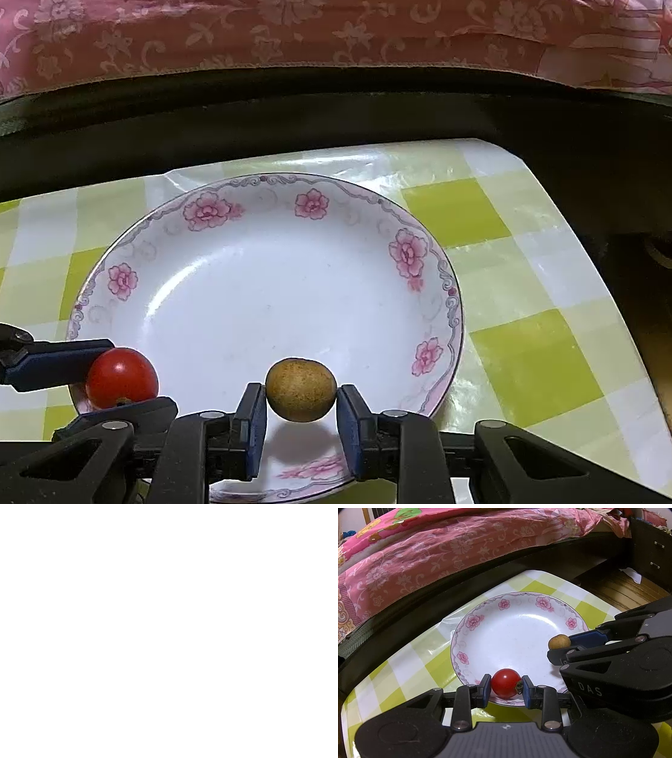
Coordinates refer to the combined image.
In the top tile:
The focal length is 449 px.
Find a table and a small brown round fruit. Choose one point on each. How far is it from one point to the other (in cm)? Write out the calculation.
Table: pixel (512, 236), depth ≈ 24.9 cm
Small brown round fruit: pixel (301, 390), depth ≈ 13.4 cm
Offset across the image ≈ 14.1 cm
Depth offset = 24.9 − 13.4 = 11.5 cm
Distance = √(offset across the image² + depth offset²) = √(14.1² + 11.5²) = 18.2 cm
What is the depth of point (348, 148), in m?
0.303
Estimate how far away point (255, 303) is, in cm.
22.9
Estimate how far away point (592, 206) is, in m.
0.357
